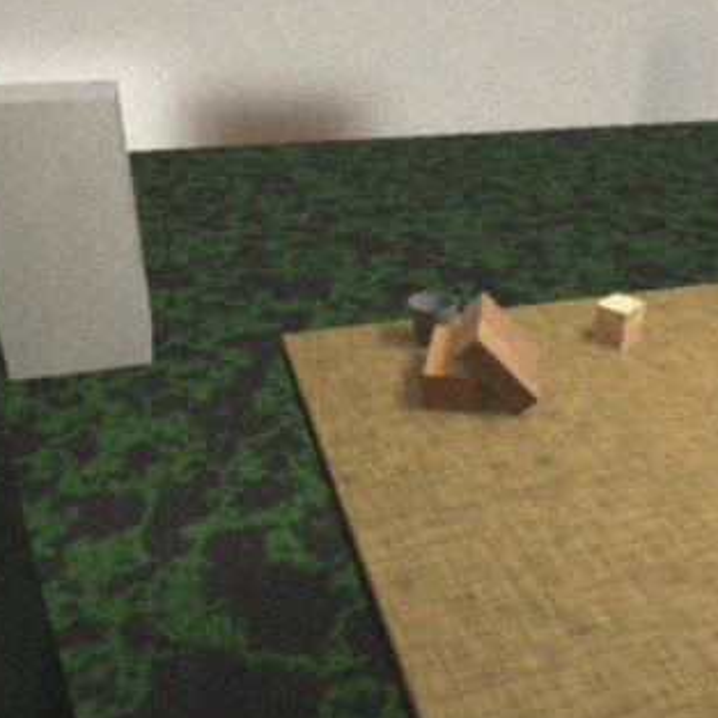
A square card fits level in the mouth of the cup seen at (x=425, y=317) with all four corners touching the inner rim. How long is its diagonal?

5.3 centimetres

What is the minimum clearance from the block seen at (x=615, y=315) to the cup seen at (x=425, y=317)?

16.3 centimetres

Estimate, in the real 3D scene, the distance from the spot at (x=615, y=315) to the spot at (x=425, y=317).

21.8 centimetres

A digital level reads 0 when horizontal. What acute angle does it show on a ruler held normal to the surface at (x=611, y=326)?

1°

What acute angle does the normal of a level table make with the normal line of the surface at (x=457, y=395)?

90°

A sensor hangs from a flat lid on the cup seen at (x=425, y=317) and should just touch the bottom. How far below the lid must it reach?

4.9 centimetres

